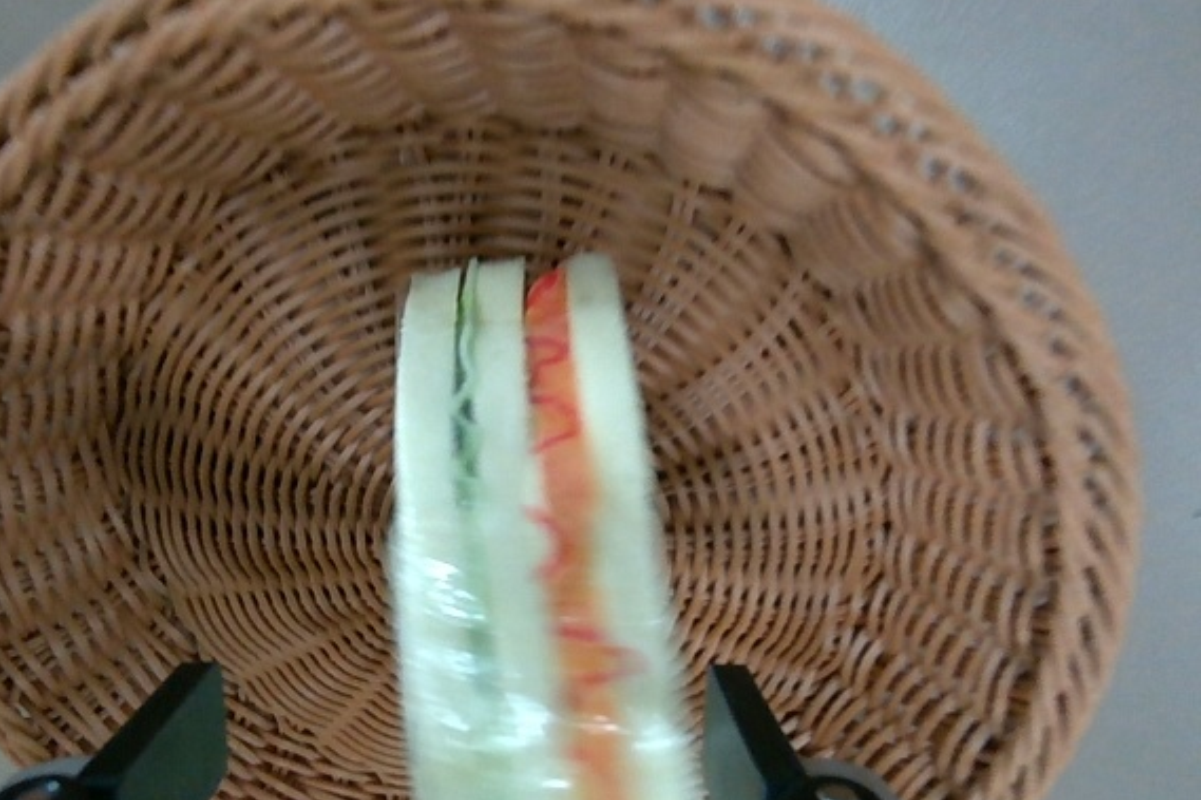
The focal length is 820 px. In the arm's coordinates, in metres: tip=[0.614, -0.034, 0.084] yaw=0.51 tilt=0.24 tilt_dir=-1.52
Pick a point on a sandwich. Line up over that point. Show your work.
Sandwich: pixel (522, 528)
Spot straight below the gripper: (470, 676)
Error right in the picture ≈ 0.009 m
Error up in the picture ≈ 0.028 m
Picture right, in the arm's axes = (cos(yaw), sin(yaw)) = (cos(0.51), sin(0.51)) = (0.873, 0.488)
Picture up, in the arm's axes = (-sin(yaw), cos(yaw)) = (-0.488, 0.873)
Move = error right × picture right + error up × picture up = 0.009 × (0.873, 0.488) + 0.028 × (-0.488, 0.873) = (-0.006, 0.029) m
Goal = tip + move = (0.614, -0.034) + (-0.006, 0.029) = (0.608, -0.005) m
Distance to move = √((-0.006)² + 0.029²) = 0.030 m
Lined up to begin with (within 0.02 m)? 0.030 ≥ 0.02, so no
